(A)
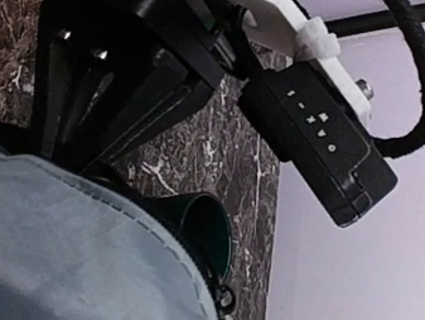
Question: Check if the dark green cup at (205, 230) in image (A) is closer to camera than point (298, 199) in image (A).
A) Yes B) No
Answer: A

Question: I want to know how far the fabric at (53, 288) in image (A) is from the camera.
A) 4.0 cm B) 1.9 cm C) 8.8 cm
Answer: C

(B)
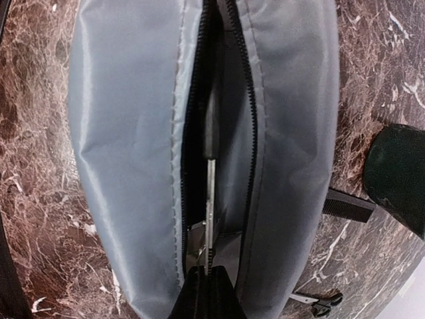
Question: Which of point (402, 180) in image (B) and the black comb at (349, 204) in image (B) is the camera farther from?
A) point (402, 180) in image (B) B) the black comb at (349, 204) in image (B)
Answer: B

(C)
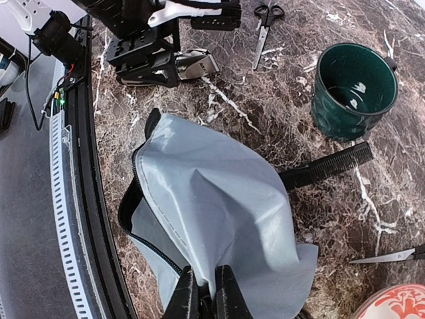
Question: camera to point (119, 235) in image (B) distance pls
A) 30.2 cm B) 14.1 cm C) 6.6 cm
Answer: C

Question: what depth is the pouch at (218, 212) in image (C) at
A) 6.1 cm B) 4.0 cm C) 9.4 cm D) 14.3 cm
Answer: C

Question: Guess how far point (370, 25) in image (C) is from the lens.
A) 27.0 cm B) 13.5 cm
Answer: A

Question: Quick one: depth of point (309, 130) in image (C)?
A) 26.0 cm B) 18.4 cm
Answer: A

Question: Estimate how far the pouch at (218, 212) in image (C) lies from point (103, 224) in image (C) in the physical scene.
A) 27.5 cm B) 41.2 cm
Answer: A

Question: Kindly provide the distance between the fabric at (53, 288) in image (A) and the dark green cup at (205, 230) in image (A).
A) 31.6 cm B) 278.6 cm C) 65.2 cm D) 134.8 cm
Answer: A

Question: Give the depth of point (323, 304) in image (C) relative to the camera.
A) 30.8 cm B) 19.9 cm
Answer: B

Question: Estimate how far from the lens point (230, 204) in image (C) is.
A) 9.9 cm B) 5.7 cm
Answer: A

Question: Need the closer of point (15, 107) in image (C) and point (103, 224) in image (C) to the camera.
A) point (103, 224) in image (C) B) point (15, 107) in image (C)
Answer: A

